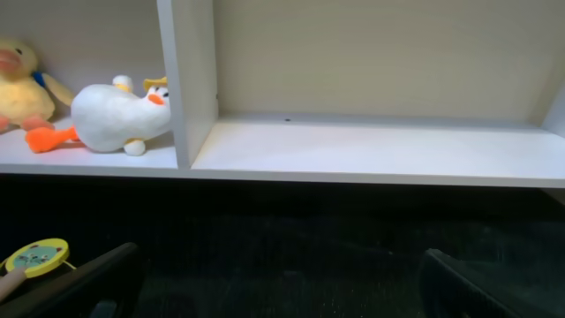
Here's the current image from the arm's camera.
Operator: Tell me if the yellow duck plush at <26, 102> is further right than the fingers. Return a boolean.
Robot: False
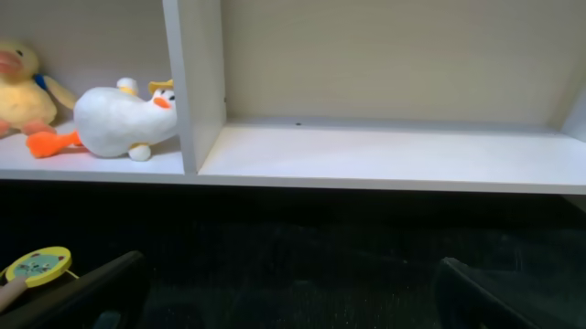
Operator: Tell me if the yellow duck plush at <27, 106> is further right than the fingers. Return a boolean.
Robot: False
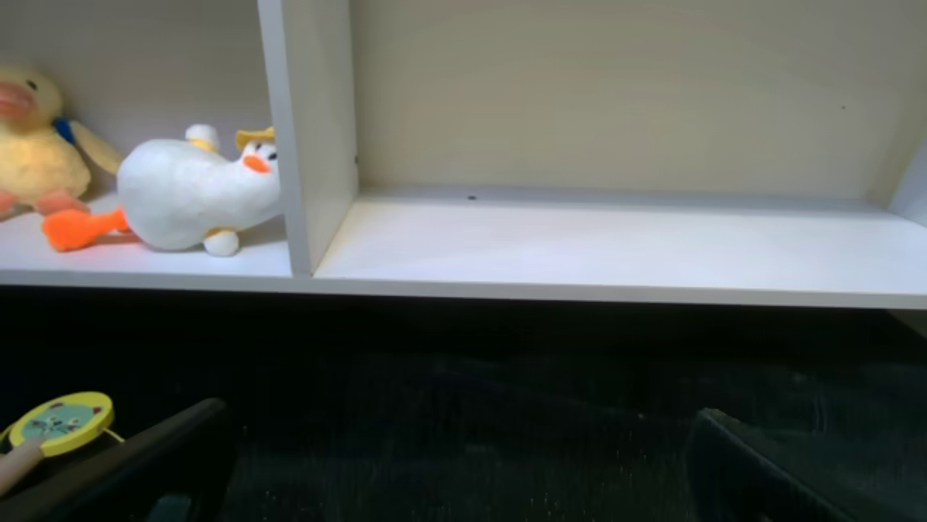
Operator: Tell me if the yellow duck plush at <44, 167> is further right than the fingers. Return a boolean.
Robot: False
